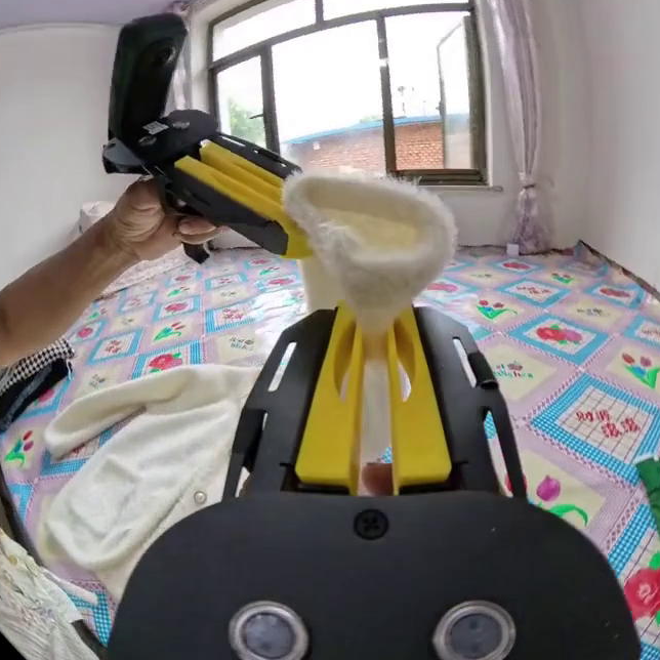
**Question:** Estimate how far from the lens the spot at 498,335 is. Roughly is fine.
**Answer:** 75 centimetres

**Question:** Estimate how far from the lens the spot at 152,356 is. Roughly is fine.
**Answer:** 90 centimetres

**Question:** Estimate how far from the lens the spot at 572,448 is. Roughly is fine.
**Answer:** 39 centimetres

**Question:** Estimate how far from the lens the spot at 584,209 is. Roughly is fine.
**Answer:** 120 centimetres

